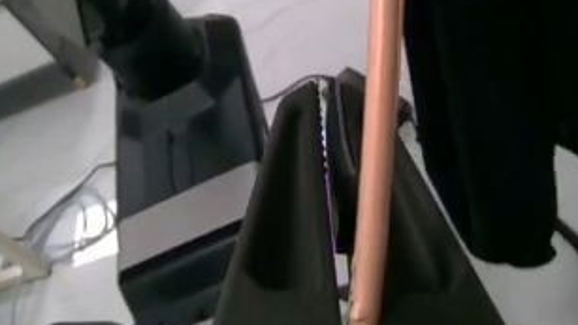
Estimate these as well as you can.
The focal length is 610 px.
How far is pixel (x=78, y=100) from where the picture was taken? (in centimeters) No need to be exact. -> 189 cm
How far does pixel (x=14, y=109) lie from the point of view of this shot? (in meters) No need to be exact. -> 2.01 m
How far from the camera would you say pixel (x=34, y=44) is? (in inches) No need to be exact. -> 66 in
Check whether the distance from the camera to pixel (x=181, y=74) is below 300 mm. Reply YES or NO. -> NO
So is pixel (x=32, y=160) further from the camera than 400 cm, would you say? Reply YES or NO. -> NO
